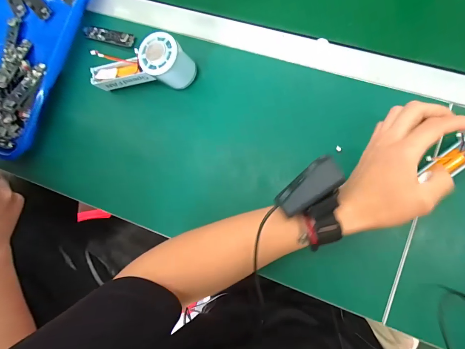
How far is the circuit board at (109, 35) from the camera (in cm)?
42.2
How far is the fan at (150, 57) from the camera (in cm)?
37.6
